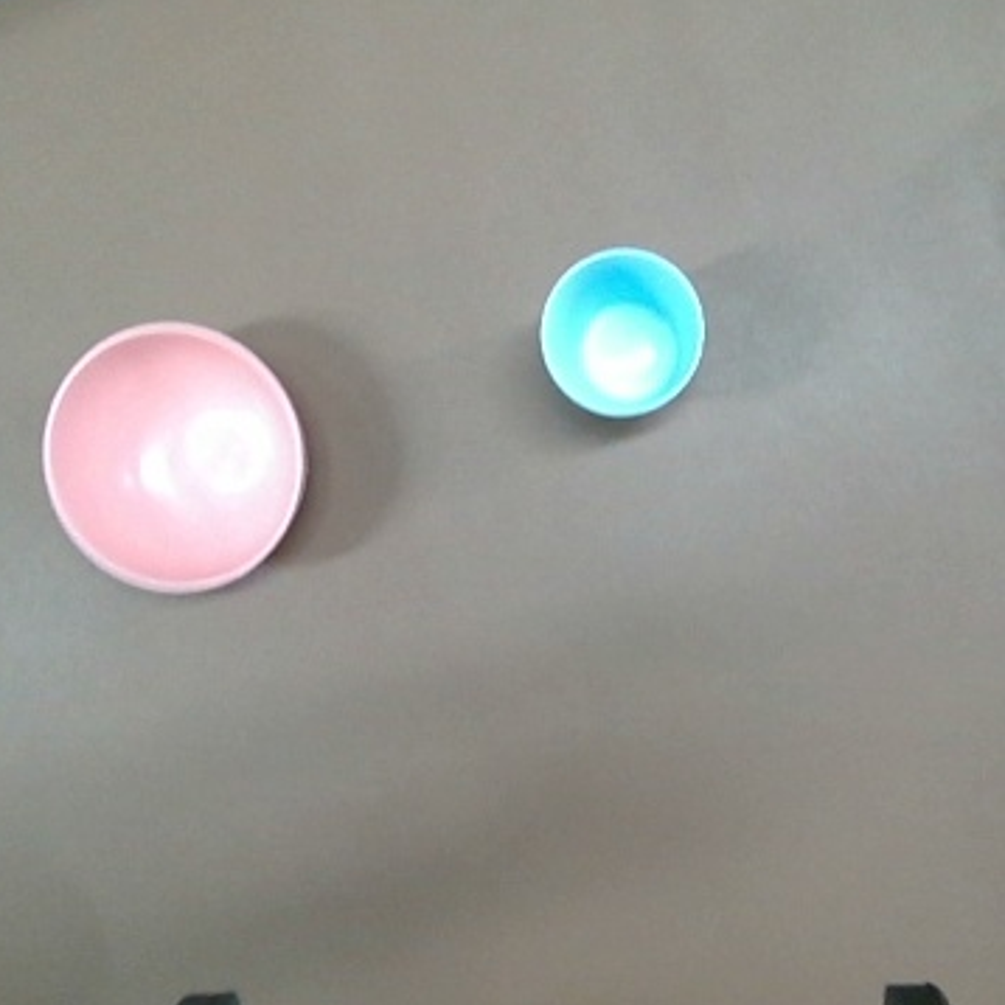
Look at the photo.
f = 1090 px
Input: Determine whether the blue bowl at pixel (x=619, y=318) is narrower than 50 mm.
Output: no
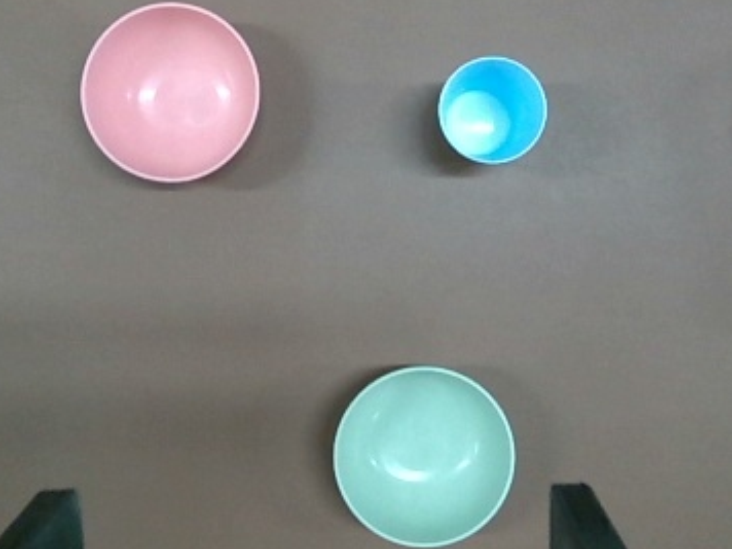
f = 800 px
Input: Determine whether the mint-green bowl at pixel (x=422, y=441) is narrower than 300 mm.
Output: yes
